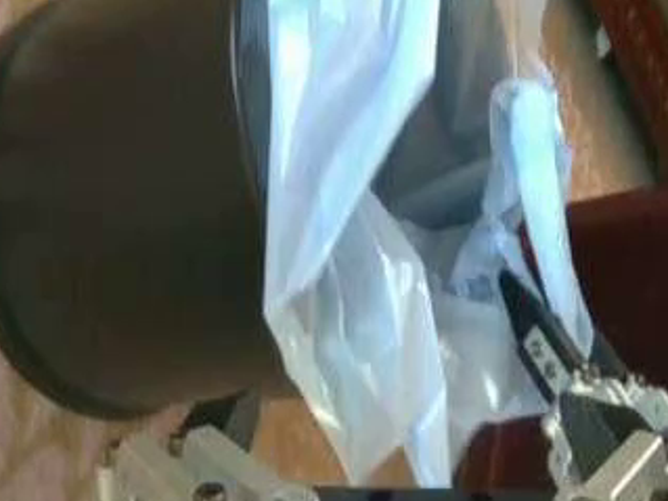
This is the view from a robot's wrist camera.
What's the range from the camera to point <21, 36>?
42.8 cm.
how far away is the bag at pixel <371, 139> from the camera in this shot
25.3 cm.
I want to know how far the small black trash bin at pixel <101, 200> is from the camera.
33.8 cm.
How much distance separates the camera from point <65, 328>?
40.1 cm.
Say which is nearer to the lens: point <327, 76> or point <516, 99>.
Point <327, 76>.
